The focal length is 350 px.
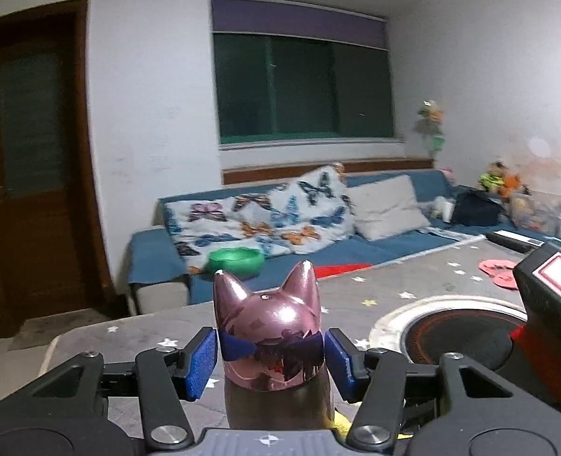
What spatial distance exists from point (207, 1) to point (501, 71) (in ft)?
8.08

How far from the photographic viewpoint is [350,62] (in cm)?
347.6

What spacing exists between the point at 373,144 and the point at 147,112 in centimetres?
240.2

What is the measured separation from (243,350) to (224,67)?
3276 mm

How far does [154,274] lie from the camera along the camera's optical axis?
1397 millimetres

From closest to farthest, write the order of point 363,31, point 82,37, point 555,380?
point 555,380, point 82,37, point 363,31

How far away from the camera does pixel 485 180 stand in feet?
8.90

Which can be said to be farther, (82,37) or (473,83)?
(473,83)

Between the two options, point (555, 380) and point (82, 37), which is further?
point (82, 37)

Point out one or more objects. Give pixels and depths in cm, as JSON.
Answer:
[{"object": "wooden door", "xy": [31, 165], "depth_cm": 210.2}, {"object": "round stove inset", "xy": [451, 333], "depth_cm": 44.8}, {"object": "blue sofa", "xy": [359, 242], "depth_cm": 226.3}, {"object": "green bowl", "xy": [235, 261], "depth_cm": 168.5}, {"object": "cat-ear lid", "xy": [271, 342], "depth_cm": 12.6}]

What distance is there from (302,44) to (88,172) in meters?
2.44

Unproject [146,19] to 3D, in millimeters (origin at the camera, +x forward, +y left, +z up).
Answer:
(2005, 922, 1485)

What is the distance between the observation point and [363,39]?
3.49 m

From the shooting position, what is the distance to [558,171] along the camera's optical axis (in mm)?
2035

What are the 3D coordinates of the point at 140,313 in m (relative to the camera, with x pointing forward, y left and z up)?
(1.347, 0.588, -0.353)

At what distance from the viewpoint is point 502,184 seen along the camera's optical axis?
2.55 meters

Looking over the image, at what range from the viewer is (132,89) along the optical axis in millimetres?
2087

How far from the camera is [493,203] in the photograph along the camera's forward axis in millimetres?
2394
